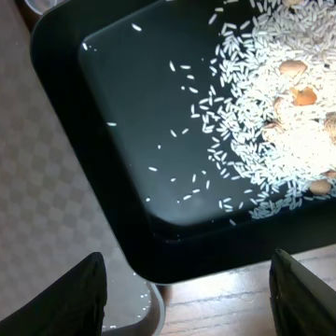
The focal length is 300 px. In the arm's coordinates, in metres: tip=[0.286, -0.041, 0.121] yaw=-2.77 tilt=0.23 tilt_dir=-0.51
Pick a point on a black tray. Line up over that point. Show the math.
Black tray: pixel (128, 187)
Going straight down, the gripper lands at: (210, 170)
Gap right in the image ~ -0.062 m
Gap up in the image ~ -0.015 m
Image right, in the arm's axes = (cos(yaw), sin(yaw)) = (cos(-2.77), sin(-2.77)) = (-0.932, -0.363)
Image up, in the arm's axes = (-sin(yaw), cos(yaw)) = (0.363, -0.932)
Move = gap right * image right + gap up * image up = -0.062 * (-0.932, -0.363) + (-0.015) * (0.363, -0.932) = (0.052, 0.036) m
Goal = tip + move = (0.286, -0.041) + (0.052, 0.036) = (0.338, -0.005) m
Length of the move = sqrt(0.052**2 + 0.036**2) = 0.063 m
Lined up before moving (within 0.02 m)? 0.063 >= 0.02, so no
